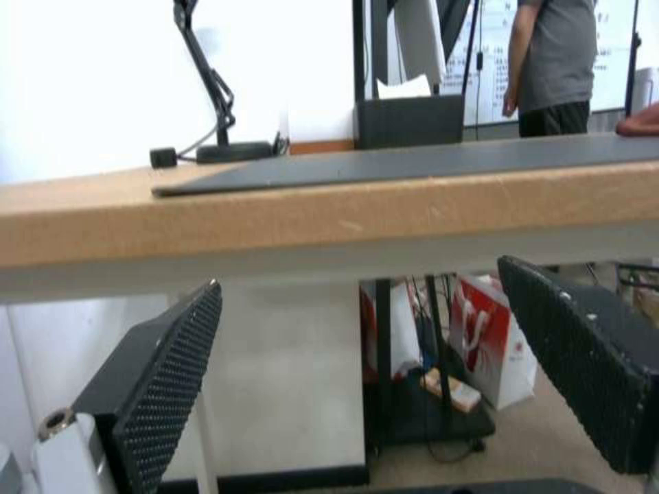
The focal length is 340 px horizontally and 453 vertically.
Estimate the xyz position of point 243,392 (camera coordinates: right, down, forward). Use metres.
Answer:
(-0.241, 0.305, 0.929)

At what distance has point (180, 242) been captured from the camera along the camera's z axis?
18.6 centimetres

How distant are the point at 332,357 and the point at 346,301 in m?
0.133

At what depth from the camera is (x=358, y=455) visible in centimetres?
100.2

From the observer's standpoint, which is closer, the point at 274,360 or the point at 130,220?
the point at 130,220

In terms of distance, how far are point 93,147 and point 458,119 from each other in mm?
869

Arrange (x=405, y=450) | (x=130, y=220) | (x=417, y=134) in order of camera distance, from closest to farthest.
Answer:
(x=130, y=220) < (x=417, y=134) < (x=405, y=450)

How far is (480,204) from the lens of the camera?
0.612 ft

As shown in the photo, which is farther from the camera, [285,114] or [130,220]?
[285,114]

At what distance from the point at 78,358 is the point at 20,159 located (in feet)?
1.337

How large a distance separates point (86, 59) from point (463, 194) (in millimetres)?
917

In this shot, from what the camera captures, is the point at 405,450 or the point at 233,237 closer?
the point at 233,237

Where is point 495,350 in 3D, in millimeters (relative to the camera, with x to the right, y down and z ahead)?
(579, 275, 1168)

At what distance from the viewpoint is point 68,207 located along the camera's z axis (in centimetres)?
18.2

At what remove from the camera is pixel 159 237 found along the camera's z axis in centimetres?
18.5

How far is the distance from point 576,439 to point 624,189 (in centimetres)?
126.8

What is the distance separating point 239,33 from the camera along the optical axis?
77.9cm

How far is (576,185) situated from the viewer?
0.603ft

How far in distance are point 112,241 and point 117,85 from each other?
0.764 meters

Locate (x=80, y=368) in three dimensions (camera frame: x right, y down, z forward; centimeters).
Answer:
(-69.0, 25.4, 91.4)

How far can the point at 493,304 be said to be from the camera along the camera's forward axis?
1.153 m

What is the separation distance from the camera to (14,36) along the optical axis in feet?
2.453

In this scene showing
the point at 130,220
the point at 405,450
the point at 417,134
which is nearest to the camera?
the point at 130,220
